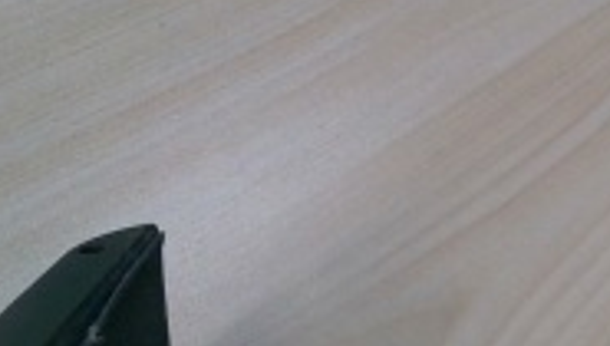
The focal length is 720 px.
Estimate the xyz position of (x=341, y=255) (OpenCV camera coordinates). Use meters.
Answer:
(0.008, 0.017, 0.149)

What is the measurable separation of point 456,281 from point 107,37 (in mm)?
94

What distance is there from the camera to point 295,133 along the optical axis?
0.16 m

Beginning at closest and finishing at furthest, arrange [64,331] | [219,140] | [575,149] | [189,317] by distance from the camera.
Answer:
[64,331] < [189,317] < [219,140] < [575,149]

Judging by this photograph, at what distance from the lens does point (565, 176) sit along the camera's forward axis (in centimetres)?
17.4

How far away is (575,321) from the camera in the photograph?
0.505 feet

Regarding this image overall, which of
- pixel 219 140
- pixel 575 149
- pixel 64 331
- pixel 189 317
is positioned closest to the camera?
pixel 64 331

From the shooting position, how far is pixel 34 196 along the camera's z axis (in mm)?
141

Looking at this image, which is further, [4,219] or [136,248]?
[4,219]

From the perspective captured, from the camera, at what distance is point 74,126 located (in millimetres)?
151

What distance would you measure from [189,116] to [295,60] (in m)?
0.03

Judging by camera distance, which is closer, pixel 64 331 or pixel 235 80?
pixel 64 331

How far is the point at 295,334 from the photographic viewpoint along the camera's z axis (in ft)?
0.46

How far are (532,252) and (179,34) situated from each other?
95 mm

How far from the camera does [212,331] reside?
135mm

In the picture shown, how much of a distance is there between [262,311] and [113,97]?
2.21 inches

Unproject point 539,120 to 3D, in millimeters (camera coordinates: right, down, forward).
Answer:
(60, -13, 182)

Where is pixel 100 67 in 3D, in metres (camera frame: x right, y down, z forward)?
(-0.044, -0.022, 0.159)

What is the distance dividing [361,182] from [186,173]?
0.04 meters

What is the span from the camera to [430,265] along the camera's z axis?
153mm

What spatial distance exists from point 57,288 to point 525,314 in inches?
4.16

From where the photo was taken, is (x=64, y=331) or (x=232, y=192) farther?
(x=232, y=192)

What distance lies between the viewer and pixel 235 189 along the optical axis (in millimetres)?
152
